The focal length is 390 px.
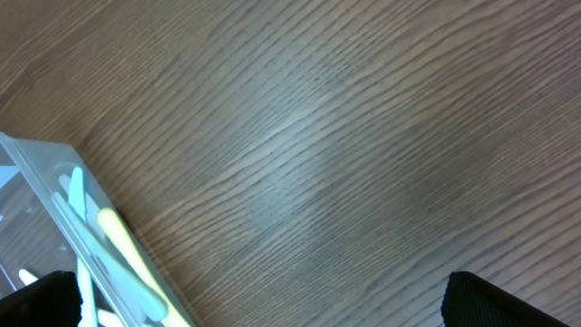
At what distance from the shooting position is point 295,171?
1.197 ft

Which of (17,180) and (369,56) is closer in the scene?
(369,56)

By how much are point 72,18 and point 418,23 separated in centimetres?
35.0

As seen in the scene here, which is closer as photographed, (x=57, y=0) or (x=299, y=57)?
(x=299, y=57)

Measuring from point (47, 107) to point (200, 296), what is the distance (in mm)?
264

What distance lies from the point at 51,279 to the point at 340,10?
332 millimetres

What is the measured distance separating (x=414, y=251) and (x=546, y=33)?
0.212m

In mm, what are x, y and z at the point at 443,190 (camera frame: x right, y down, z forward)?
(132, 23, 349)

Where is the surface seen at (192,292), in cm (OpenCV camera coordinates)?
(-10.0, 13.0, 38.5)

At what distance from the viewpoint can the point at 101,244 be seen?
0.373m

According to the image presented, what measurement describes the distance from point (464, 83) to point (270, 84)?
170mm

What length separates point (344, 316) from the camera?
36.5 centimetres

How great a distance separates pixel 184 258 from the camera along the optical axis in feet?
1.260

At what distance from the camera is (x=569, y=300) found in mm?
340

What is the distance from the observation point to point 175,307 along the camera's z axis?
377 mm

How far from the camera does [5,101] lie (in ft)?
1.324

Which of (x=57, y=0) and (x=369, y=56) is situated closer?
(x=369, y=56)

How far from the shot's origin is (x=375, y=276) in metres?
0.360

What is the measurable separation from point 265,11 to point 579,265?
1.138ft

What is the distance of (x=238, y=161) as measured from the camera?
0.371 m

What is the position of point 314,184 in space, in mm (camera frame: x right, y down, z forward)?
(21, 19, 363)
